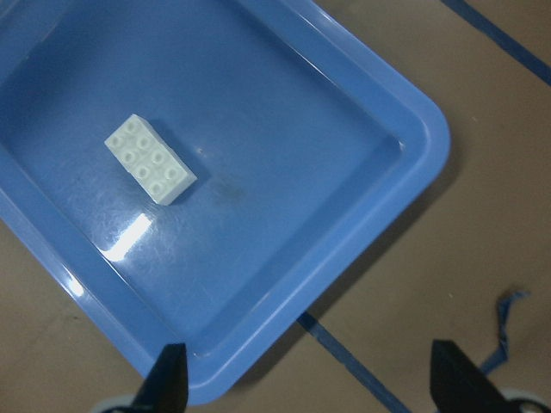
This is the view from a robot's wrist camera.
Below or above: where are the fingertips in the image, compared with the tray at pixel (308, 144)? below
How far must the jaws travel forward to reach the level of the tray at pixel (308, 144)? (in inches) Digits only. 5.7
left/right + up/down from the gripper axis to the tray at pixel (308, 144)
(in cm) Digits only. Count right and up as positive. (1.1, 9.2)
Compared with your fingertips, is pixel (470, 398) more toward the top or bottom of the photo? bottom
